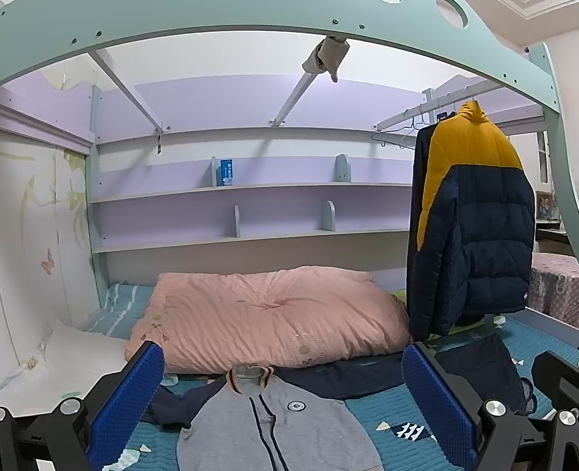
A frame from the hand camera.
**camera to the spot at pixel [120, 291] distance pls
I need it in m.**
The spot at pixel [120, 291] sits about 1.31 m away.

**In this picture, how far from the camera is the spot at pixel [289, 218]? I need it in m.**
It's about 1.49 m away.

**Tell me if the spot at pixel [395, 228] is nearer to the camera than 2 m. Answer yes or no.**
Yes

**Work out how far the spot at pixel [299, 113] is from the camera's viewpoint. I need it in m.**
The camera is 1.49 m from the spot at pixel [299, 113].

